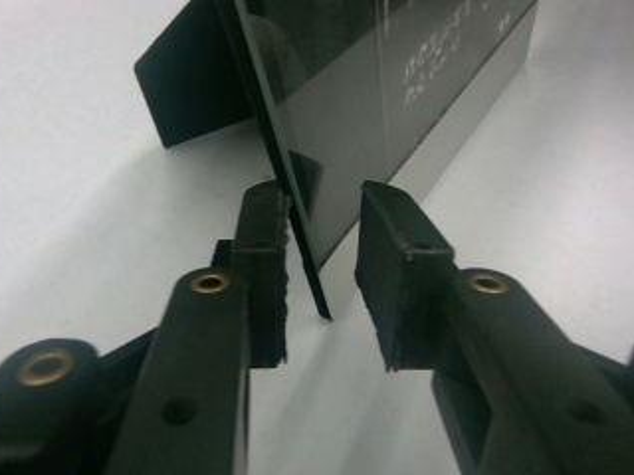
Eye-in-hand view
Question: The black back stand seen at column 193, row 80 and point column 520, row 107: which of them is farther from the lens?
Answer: Point column 520, row 107.

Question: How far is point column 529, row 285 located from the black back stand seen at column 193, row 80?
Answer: 13.9 centimeters.

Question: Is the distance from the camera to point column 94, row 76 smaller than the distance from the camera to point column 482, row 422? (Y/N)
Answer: N.

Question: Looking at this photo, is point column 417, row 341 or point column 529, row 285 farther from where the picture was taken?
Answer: Point column 529, row 285.

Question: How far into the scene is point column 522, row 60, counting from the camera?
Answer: 20.3 centimeters.

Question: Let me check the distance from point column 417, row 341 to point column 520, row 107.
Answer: 15.0 centimeters.

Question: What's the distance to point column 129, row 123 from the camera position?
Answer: 17.9 centimeters.

